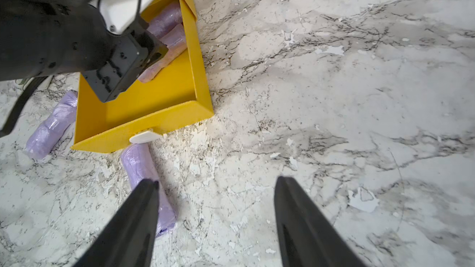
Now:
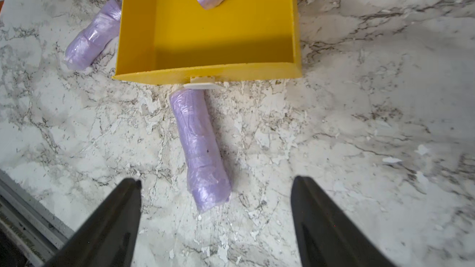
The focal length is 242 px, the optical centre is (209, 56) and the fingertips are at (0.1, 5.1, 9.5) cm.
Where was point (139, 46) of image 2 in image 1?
[93, 122]
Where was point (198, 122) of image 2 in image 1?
[144, 167]
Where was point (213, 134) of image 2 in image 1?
[158, 177]
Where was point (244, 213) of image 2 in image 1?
[188, 236]
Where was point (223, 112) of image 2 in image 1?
[165, 157]
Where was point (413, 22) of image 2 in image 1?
[270, 65]
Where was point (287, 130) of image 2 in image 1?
[210, 156]
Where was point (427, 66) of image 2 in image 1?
[282, 89]
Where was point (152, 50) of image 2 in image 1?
[105, 124]
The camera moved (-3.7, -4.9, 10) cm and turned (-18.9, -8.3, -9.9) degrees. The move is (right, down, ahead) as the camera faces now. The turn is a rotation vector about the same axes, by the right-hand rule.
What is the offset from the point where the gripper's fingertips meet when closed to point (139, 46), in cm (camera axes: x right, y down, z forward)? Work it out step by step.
Match in image 1: (93, 122)
Lens distortion: small, but non-square pixels can throw off triangulation
Depth by eye ≈ 28.7 cm
Right of the camera ≈ -8.3 cm
Down from the camera ≈ -1.0 cm
Offset = (right, down, depth) - fingertips = (-8.3, -1.0, 28.7) - (0.1, 5.1, 9.5) = (-8.4, -6.1, 19.2) cm
Is that point where the fingertips would close? no
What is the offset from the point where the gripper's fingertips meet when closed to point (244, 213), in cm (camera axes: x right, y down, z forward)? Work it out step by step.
Match in image 1: (188, 236)
Lens distortion: small
With the camera's turn undone = (188, 236) rotated by (18.9, 8.3, 9.9) degrees = (204, 130)
Shift in y = 130 - 213 = -83 px
Pixels from centre = 130 - 56 = 74 px
Depth = (focal length × move down - pixels from centre × move ahead) / shift = (242 × (-4.9) - 74 × 10) / (-83) = (-1185.8 - 740) / (-83) = -1925.8 / (-83) = 23.2 cm
Right of the camera ≈ 3.4 cm
Down from the camera ≈ 14.0 cm
Offset = (right, down, depth) - fingertips = (3.4, 14.0, 23.2) - (0.1, 5.1, 9.5) = (3.3, 8.9, 13.7) cm
Is that point where the fingertips would close? no
